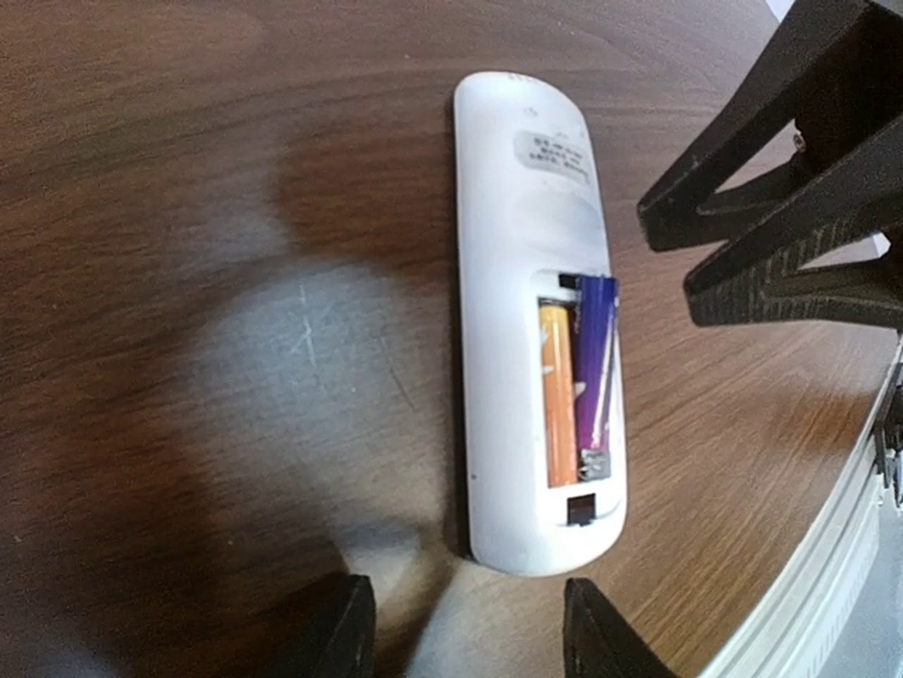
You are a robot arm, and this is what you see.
Tell me if the orange-red battery at <553, 317> is on the right or left side of the gripper as shown in the photo.
Answer:
Right
Hey, the gripper's getting a bit close to the slim purple cylindrical battery at <597, 307> — which way should it scoot sideways to back off?
Answer:
Left
